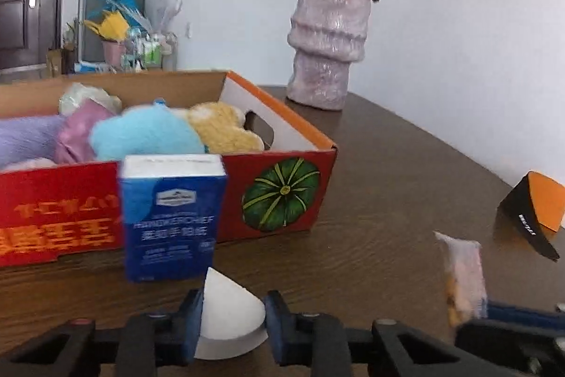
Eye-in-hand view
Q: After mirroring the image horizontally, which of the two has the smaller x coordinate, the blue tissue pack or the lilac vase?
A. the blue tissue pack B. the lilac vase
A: B
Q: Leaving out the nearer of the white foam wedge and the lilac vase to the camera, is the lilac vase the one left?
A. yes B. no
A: A
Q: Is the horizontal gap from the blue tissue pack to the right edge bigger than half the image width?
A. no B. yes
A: B
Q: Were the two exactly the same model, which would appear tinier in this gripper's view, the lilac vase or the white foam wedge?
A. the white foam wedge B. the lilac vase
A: B
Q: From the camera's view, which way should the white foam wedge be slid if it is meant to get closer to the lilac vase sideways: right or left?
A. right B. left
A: A
